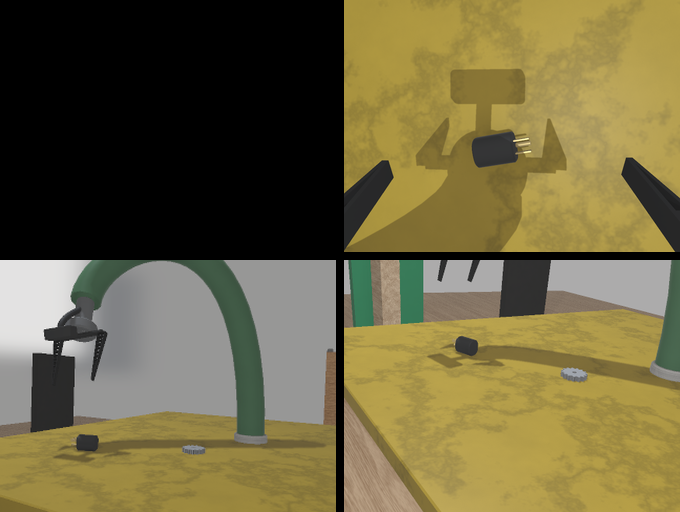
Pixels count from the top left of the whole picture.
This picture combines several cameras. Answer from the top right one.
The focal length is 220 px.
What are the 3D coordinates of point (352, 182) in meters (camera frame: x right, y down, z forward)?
(-0.196, 0.070, 0.272)

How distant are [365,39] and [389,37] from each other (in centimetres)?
3.0

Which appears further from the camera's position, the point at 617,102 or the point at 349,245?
the point at 349,245

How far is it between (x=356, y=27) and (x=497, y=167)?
0.758 feet

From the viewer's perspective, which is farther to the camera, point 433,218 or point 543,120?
point 433,218

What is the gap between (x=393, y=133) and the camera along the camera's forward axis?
26.1cm

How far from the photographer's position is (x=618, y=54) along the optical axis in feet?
0.733

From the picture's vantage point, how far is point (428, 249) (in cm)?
26.5

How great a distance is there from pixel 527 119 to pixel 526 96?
0.026 meters

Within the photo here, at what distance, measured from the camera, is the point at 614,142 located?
0.230 metres

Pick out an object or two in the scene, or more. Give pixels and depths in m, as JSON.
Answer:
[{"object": "charger", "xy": [497, 149], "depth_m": 0.210}]

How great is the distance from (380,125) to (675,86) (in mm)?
323

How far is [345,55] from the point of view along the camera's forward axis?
0.262m

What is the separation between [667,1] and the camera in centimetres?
21.5

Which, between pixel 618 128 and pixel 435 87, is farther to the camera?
pixel 435 87

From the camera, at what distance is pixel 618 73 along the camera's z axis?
0.225m

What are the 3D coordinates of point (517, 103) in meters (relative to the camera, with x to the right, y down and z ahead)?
(0.006, -0.024, 0.240)

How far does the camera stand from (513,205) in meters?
0.248
